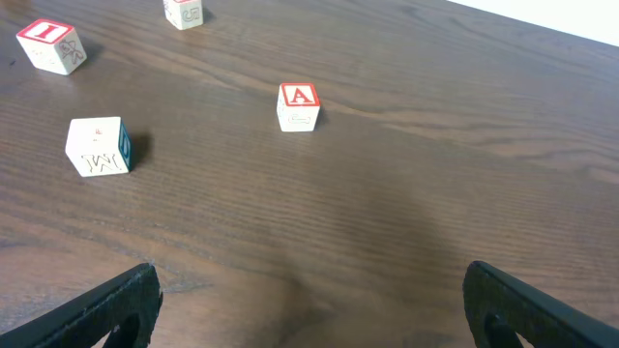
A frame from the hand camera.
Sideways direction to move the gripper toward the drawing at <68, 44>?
Left
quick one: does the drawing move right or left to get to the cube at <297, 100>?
Right
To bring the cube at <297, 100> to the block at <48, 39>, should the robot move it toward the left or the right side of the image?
Left
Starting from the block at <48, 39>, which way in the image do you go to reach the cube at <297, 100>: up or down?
Down
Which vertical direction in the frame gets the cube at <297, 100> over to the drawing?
Up
